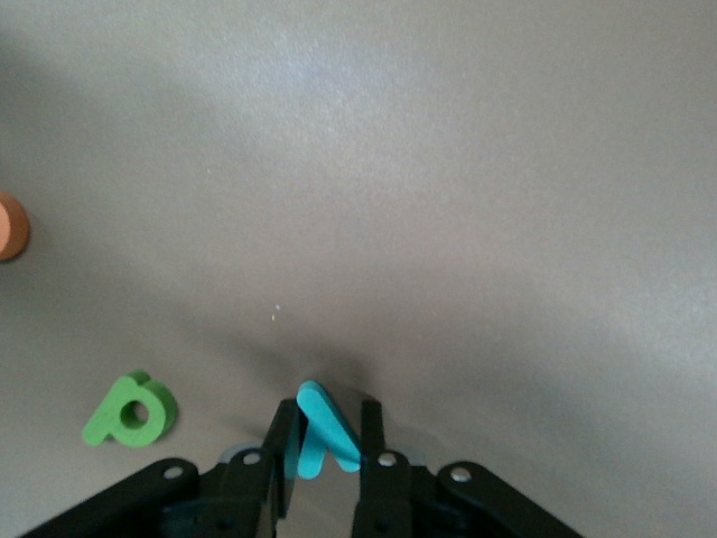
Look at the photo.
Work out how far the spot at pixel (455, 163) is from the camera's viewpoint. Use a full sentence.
In camera coordinates, the spot at pixel (455, 163) has a depth of 0.147 meters.
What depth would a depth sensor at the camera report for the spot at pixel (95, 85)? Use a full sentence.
In this image, the depth of the spot at pixel (95, 85) is roughly 0.151 meters.
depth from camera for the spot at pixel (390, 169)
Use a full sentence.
The spot at pixel (390, 169) is at a depth of 0.148 meters.
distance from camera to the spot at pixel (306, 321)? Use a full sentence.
The spot at pixel (306, 321) has a depth from the camera of 0.156 meters.
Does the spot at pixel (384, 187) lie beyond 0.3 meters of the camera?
Nope
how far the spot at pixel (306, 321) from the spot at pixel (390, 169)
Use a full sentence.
A string stretched from the spot at pixel (306, 321) to the spot at pixel (390, 169) would measure 0.061 meters.
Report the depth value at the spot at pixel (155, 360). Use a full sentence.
The camera sees the spot at pixel (155, 360) at a depth of 0.161 meters.
